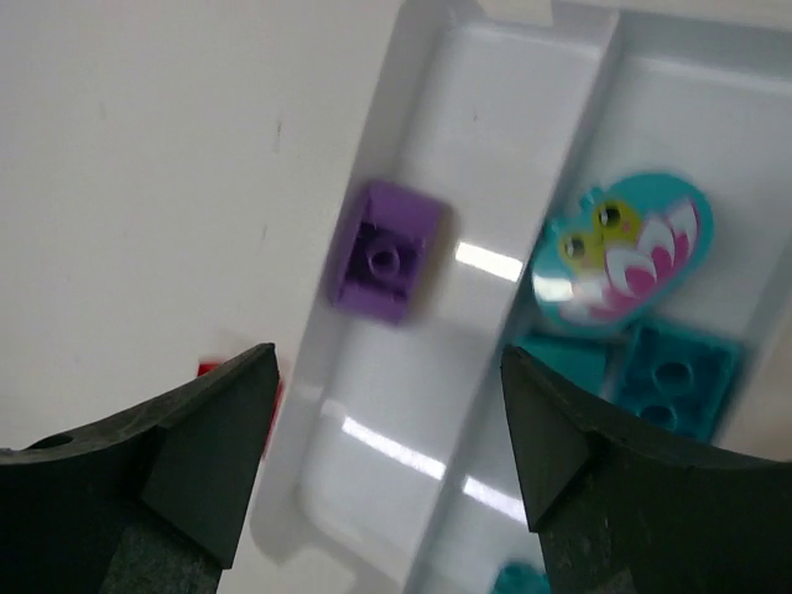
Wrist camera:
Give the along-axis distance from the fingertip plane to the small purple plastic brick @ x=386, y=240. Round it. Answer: About 3 in.
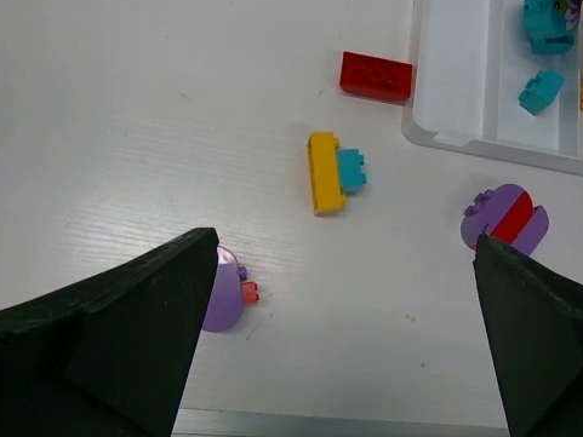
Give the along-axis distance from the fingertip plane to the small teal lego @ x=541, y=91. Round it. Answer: About 11 in.
